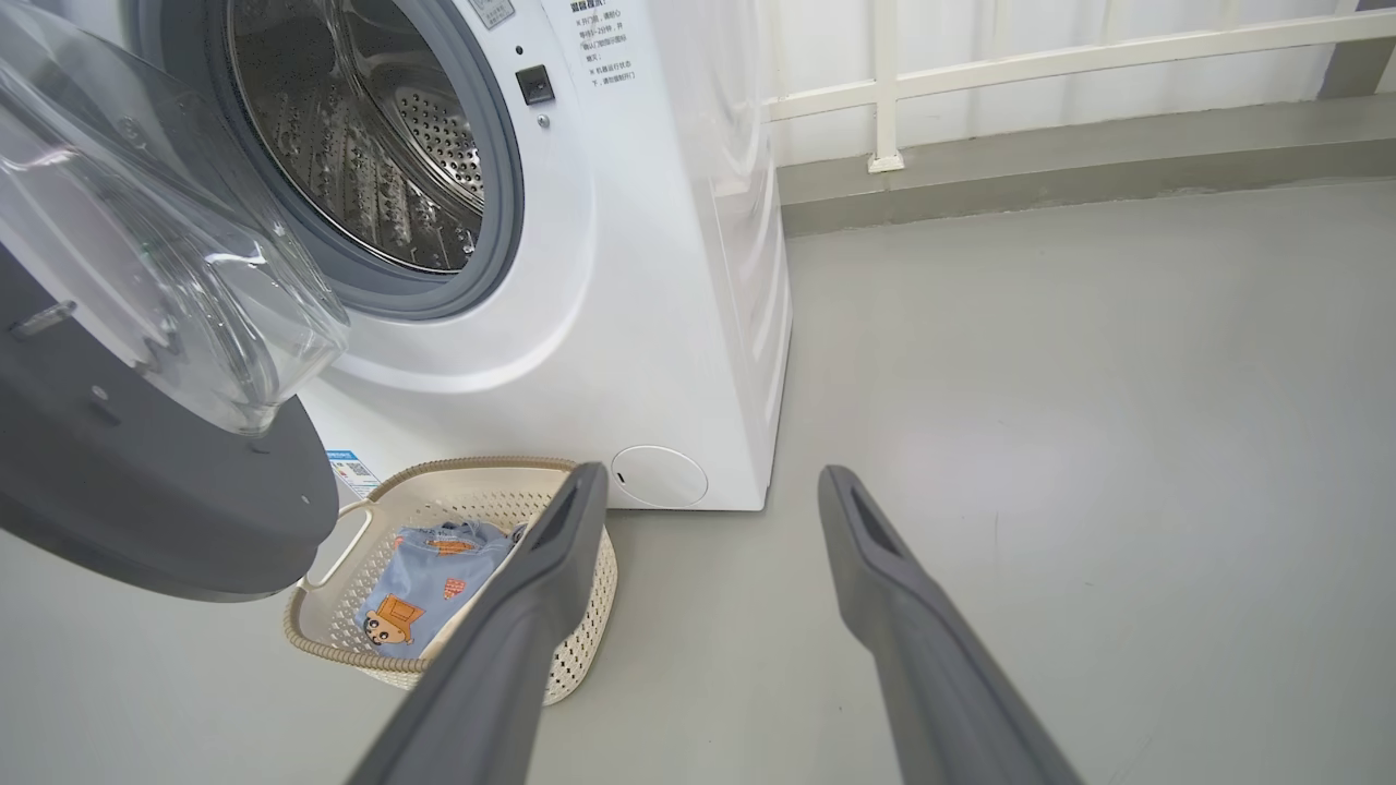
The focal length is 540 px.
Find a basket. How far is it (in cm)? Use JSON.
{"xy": [481, 469], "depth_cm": 60.8}
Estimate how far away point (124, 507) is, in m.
0.216
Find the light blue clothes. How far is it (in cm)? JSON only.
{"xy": [426, 589], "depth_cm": 53.2}
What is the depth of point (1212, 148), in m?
0.929
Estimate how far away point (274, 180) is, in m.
0.519
